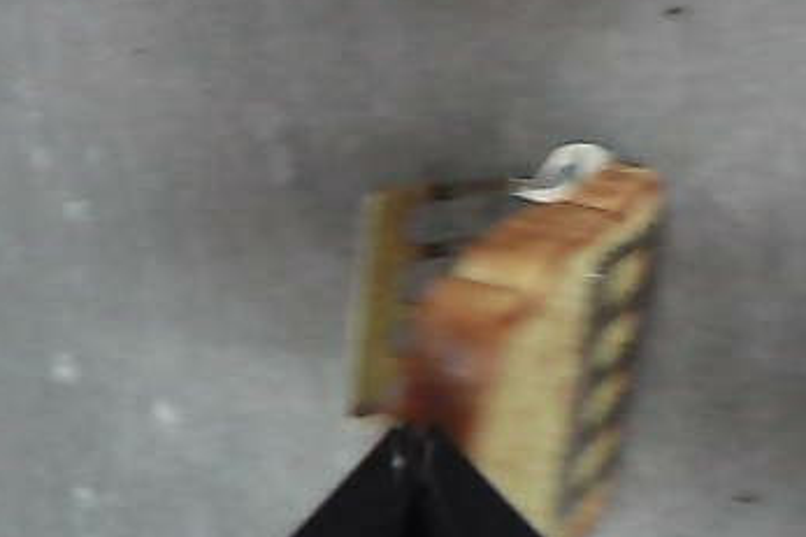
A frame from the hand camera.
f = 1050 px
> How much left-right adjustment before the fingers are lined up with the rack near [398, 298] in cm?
Left: 0.5 centimeters
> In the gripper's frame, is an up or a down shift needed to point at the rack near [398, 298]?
Down
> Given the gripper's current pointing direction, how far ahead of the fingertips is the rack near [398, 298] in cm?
18.6 centimeters
